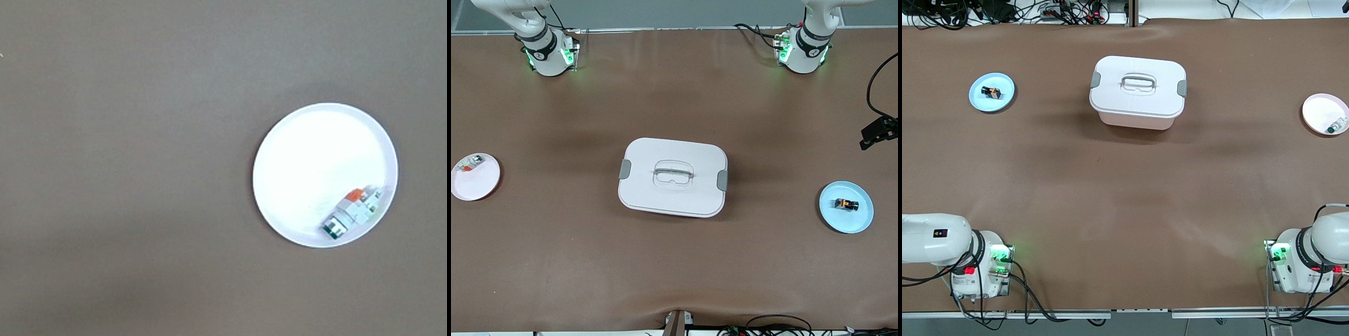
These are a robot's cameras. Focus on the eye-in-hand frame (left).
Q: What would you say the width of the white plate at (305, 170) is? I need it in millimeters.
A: Looks like 188 mm.
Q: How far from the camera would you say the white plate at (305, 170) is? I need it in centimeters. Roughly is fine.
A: Maybe 61 cm.
